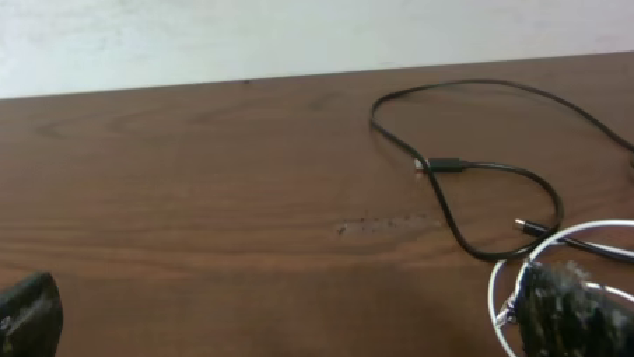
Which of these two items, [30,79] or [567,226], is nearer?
[567,226]

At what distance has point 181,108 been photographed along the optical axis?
54.1 cm

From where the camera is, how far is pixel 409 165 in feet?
1.376

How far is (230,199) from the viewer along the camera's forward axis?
39.1 centimetres

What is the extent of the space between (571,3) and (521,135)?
0.233 meters

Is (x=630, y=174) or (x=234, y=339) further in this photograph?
(x=630, y=174)

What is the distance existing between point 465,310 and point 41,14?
582 mm

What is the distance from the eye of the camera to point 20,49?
0.561 metres

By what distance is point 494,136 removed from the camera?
17.80 inches

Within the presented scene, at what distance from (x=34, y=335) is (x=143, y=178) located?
14.23 inches

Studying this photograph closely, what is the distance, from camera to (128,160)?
45.2cm

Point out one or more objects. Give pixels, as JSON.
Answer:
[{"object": "black cable", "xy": [445, 165]}, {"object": "white cable", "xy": [619, 223]}]

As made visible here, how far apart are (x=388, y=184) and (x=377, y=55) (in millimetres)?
250

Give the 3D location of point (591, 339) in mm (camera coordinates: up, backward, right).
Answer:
(-25, -76, 43)

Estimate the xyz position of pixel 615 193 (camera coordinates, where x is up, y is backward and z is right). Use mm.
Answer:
(-11, -373, 231)

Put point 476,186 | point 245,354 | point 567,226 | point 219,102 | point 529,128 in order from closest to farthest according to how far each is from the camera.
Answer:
point 245,354, point 567,226, point 476,186, point 529,128, point 219,102

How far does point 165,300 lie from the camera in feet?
1.002

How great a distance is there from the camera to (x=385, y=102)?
1.719 feet
